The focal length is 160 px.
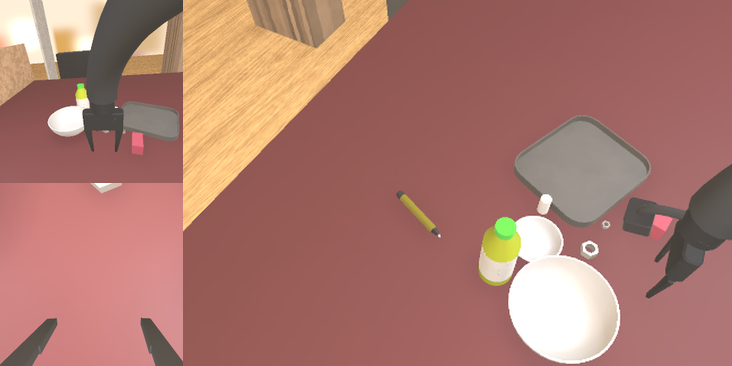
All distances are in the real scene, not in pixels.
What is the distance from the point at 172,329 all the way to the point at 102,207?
0.113 m

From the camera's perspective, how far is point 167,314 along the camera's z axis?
0.411 feet

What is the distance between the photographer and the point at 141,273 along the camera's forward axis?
120mm

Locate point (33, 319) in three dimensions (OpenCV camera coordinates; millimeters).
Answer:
(-49, 39, 144)

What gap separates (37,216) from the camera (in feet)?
0.398

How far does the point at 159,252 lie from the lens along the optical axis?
114mm

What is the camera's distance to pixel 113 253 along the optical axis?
0.392ft

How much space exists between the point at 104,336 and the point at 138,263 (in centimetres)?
7.0

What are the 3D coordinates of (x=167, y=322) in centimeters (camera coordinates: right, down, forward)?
(6.4, 4.0, 12.7)

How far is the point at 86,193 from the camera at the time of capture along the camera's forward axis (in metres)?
0.112

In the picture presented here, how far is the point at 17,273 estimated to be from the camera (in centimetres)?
13.5

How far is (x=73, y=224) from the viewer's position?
119mm

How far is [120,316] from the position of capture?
13.1 cm

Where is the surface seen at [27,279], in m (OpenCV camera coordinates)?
(-0.050, 0.004, 0.135)
